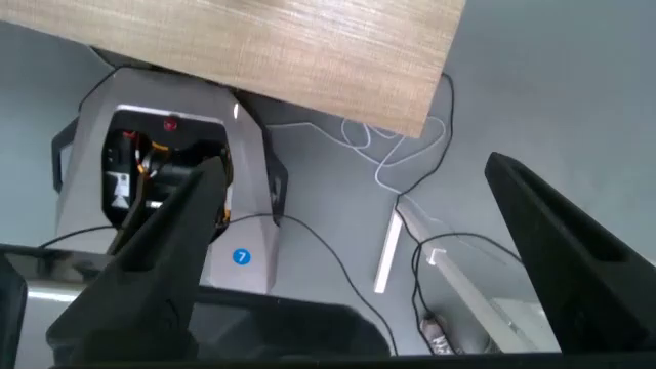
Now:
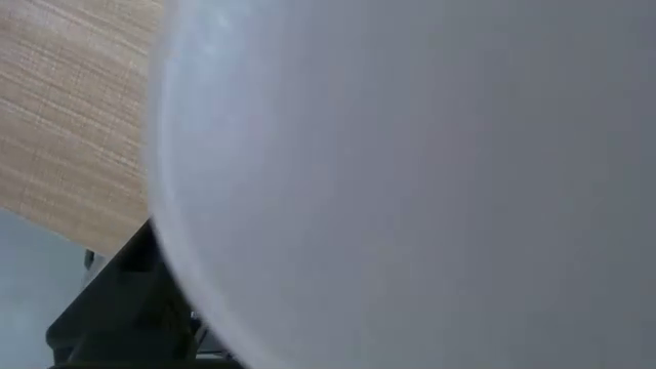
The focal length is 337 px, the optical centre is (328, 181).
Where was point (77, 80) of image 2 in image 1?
out of view
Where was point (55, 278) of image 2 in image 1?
[24, 225]
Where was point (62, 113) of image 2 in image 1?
out of view
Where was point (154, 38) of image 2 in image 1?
out of view
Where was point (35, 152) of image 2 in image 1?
out of view
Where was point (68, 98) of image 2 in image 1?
out of view
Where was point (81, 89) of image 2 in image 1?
out of view
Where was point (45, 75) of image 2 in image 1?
out of view
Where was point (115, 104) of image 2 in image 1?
out of view
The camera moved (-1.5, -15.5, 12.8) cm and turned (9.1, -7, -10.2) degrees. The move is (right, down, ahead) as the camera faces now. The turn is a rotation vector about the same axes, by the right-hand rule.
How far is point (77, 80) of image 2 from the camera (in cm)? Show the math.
Same point in image 1: out of view, so can't triangulate
Estimated depth ≈ 20.4 cm
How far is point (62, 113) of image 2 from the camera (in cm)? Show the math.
Same point in image 1: out of view, so can't triangulate
Estimated depth ≈ 20.7 cm
